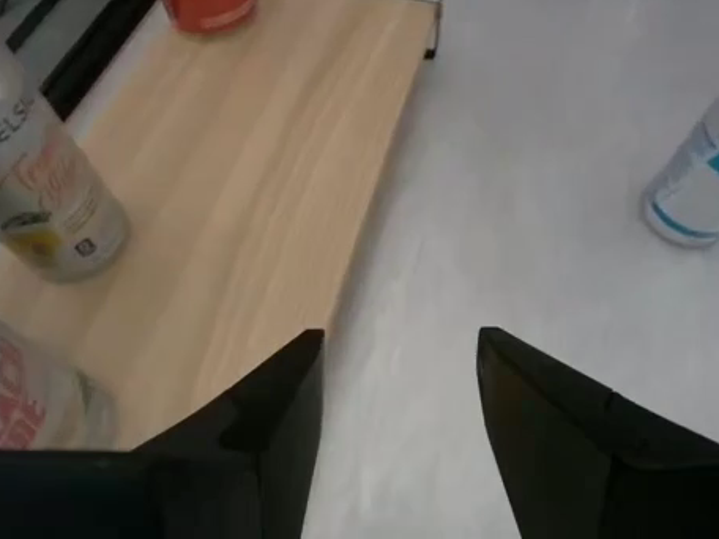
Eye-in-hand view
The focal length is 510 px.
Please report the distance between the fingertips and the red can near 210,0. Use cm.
about 31.1 cm

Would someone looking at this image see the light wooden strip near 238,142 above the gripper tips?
yes

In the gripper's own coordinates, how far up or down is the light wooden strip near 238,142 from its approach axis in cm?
1.6 cm up

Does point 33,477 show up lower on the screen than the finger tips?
yes

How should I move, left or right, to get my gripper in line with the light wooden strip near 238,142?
left

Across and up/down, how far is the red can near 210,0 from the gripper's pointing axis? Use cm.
10.3 cm left, 10.2 cm up

